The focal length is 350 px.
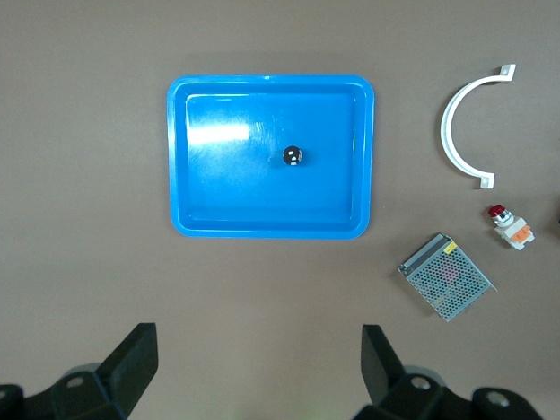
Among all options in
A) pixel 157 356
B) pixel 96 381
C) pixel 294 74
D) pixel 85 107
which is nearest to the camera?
pixel 96 381

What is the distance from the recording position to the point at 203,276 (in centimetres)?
63.0

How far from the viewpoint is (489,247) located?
23.89 inches

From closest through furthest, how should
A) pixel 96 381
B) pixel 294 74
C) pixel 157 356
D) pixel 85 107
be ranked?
pixel 96 381, pixel 157 356, pixel 294 74, pixel 85 107

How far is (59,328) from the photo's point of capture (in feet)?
2.145

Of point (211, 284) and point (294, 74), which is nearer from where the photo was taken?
point (294, 74)

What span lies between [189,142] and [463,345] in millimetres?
615

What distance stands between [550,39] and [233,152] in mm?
543

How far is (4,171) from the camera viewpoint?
0.613m

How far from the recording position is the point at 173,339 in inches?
25.59

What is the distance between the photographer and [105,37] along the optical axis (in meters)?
0.575

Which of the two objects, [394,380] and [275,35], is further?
[275,35]

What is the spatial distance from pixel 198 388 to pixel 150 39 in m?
0.635

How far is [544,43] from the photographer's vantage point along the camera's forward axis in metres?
0.555

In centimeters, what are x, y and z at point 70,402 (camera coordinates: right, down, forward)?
(-5.8, 5.3, 9.5)

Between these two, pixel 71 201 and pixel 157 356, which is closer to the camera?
pixel 157 356

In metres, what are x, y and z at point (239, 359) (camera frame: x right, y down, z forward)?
(-0.077, 0.282, 0.652)

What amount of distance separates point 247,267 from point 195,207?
141 mm

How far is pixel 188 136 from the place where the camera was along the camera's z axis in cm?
59.5

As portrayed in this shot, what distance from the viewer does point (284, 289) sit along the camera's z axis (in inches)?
24.77

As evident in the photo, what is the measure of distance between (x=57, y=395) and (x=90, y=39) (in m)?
0.637

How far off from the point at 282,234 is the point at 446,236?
278 millimetres

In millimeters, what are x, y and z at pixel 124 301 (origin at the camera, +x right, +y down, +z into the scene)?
(-289, 169, 642)
